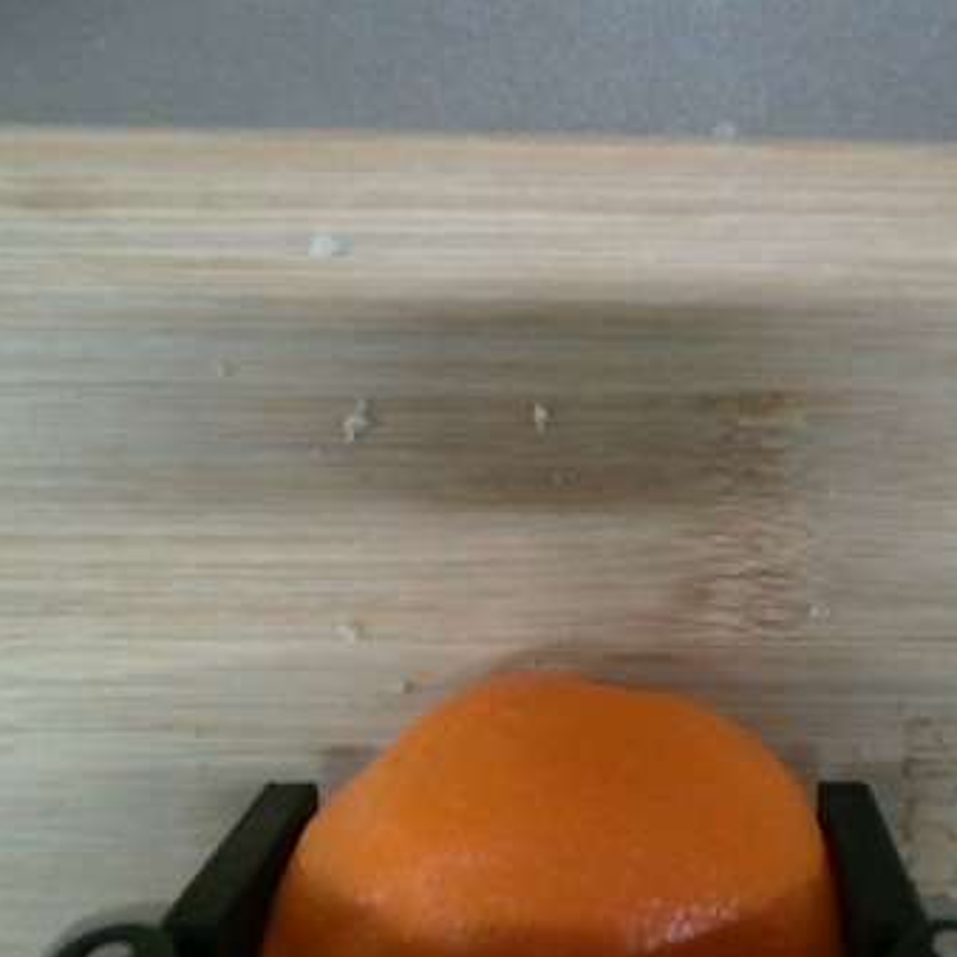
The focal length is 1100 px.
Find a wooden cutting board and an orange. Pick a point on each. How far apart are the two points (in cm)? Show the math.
Wooden cutting board: pixel (157, 457), depth ≈ 15.5 cm
Orange: pixel (573, 881), depth ≈ 11.6 cm
Offset across the image ≈ 7.5 cm
Depth offset = 15.5 − 11.6 = 3.9 cm
Straight-line distance = √(offset across the image² + depth offset²) = √(7.5² + 3.9²) = 8.5 cm
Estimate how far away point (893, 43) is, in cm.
16.1
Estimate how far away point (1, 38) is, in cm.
15.7
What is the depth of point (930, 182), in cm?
15.1
